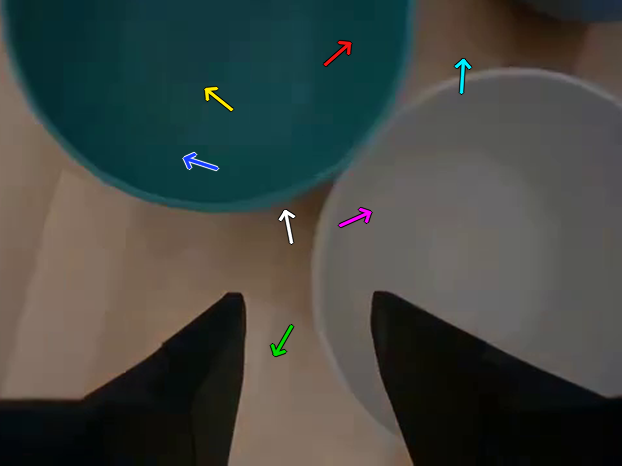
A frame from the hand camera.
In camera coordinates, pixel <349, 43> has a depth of 191 mm.
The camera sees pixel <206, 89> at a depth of 199 mm.
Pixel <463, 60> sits 245 mm from the camera.
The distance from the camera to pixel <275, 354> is 232 mm.
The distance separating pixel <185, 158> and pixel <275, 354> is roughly 118 mm.
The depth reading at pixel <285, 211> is 232 mm.
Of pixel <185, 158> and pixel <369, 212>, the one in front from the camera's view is pixel <185, 158>.
